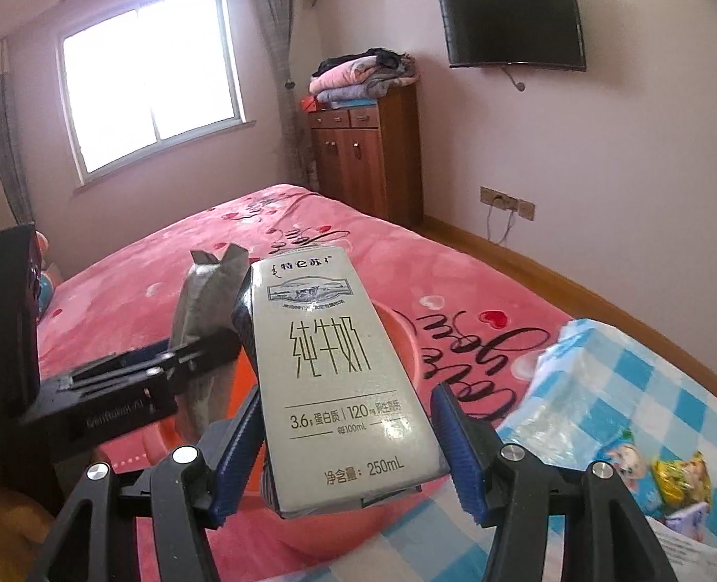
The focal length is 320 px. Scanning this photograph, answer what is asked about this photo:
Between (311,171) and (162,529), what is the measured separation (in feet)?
9.177

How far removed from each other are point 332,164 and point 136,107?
168.9 centimetres

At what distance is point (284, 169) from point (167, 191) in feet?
3.286

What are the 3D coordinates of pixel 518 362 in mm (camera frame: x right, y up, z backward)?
(269, -117, -486)

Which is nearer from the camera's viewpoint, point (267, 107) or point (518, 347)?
point (518, 347)

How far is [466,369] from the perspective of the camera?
49.7 cm

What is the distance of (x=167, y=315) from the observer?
0.733m

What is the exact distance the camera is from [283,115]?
2.343 meters

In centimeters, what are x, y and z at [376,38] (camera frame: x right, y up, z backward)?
(12.9, 171.1, -168.4)

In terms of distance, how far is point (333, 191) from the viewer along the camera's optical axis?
7.999ft

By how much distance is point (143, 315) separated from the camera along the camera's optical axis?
75.2cm

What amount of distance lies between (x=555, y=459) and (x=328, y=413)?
0.285 metres

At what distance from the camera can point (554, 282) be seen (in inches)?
56.00

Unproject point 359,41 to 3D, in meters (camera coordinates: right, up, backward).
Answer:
(0.011, 1.817, -1.834)

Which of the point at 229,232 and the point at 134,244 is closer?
the point at 229,232

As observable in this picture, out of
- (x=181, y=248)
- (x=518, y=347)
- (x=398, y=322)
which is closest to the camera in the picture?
(x=398, y=322)

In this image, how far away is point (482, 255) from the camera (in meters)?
1.751

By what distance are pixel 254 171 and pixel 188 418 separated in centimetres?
266.3

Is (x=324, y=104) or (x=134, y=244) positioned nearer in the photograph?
(x=134, y=244)

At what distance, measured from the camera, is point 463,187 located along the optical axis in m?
1.742

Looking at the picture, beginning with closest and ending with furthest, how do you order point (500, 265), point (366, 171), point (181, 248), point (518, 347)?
1. point (518, 347)
2. point (181, 248)
3. point (500, 265)
4. point (366, 171)

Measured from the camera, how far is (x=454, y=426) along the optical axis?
89 millimetres

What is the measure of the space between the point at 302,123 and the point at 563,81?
2.004m
